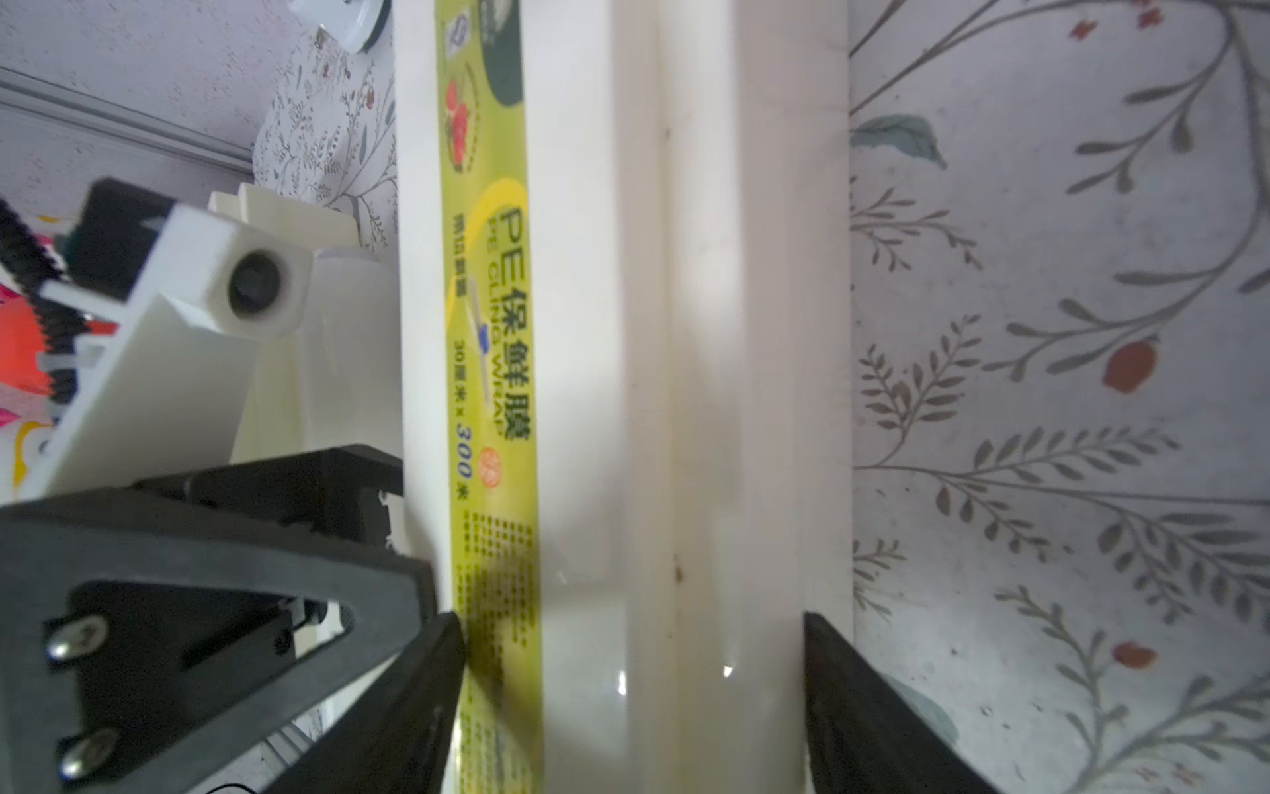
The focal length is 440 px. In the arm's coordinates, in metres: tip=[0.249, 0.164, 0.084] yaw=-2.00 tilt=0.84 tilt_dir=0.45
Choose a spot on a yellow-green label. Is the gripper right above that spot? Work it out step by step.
Yellow-green label: at (478, 28)
Where the gripper would land: (632, 642)
Error right in the image ≈ -0.024 m
Error up in the image ≈ 0.123 m
Image right, in the arm's axes = (cos(yaw), sin(yaw)) = (cos(-2.00), sin(-2.00)) = (-0.416, -0.909)
Image up, in the arm's axes = (-sin(yaw), cos(yaw)) = (0.909, -0.416)
Move = error right · image right + error up · image up = -0.024 · (-0.416, -0.909) + 0.123 · (0.909, -0.416) = (0.122, -0.029) m
Goal = tip + move = (0.249, 0.164) + (0.122, -0.029) = (0.371, 0.135) m
Distance to move = √(0.122² + (-0.029)²) = 0.125 m
Lined up (within 0.02 m)? 0.125 ≥ 0.02, so no
